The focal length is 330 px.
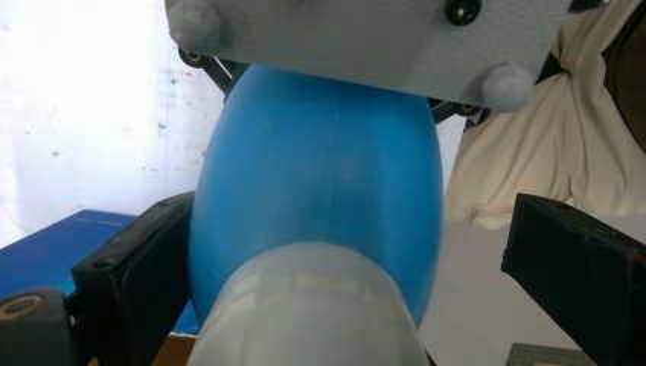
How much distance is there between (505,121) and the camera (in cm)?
49.5

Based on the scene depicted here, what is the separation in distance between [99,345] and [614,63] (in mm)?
544

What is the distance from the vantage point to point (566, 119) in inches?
17.38

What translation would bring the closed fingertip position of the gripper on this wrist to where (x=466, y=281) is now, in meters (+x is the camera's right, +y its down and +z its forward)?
(0.409, 0.278, 0.847)

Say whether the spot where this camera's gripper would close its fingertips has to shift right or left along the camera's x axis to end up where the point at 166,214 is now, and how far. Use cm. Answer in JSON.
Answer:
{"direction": "left", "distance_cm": 4.8}

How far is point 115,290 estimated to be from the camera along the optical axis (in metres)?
0.060

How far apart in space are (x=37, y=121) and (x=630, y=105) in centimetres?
64.2

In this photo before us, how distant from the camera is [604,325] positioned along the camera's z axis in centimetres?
6.6

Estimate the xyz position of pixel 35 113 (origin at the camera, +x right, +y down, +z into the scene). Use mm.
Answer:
(-289, -70, 330)

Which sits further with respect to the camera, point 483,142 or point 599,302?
point 483,142

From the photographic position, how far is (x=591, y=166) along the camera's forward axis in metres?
0.426

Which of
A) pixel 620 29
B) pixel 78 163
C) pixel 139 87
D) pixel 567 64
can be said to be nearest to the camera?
pixel 139 87

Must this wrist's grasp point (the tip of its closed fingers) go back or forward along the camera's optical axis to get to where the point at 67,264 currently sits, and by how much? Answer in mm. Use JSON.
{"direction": "forward", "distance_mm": 147}

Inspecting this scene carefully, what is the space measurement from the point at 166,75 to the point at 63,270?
19.2 centimetres

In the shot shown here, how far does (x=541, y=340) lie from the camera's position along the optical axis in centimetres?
101.3

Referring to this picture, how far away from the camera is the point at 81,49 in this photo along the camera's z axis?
313mm

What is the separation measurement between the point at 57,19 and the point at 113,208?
0.619ft

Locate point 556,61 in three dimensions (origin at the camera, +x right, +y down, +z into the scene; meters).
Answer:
(0.348, -0.181, 0.489)

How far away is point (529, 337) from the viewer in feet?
3.326

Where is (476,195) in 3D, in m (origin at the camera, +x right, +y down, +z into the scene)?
(0.231, 0.019, 0.500)

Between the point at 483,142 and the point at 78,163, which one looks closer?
the point at 78,163

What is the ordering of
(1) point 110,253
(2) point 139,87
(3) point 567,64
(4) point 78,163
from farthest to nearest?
(3) point 567,64
(4) point 78,163
(2) point 139,87
(1) point 110,253

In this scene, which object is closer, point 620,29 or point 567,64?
point 620,29

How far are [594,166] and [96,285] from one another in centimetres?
53.6

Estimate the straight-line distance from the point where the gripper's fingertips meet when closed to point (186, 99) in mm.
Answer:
275

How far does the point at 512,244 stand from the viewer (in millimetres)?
91

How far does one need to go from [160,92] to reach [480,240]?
89.7cm
